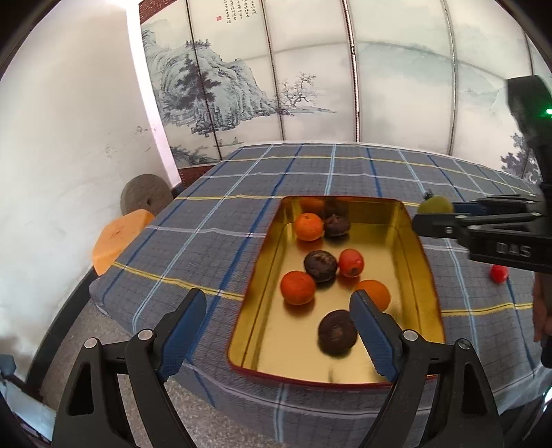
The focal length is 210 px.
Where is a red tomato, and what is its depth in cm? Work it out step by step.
Location: (351, 262)
Edges: (351, 248), (351, 277)
Size in the image = 277 - 248 = 29 px
Actual size ≈ 3.2 cm
Depth = focal length * actual size / size in the image = 210 * 3.2 / 29 = 23.2 cm
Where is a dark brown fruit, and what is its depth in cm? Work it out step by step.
Location: (321, 265)
Edges: (308, 252), (333, 278)
Size in the image = sqrt((333 - 308)^2 + (278 - 252)^2) = 36 px
Actual size ≈ 4.1 cm
Depth = focal length * actual size / size in the image = 210 * 4.1 / 36 = 23.9 cm
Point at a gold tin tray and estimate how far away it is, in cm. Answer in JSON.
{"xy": [275, 338], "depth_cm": 19.6}
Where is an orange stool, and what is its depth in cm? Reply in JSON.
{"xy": [121, 231], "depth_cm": 71.3}
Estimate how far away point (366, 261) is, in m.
0.254
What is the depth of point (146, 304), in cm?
24.1
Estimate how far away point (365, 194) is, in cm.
36.9
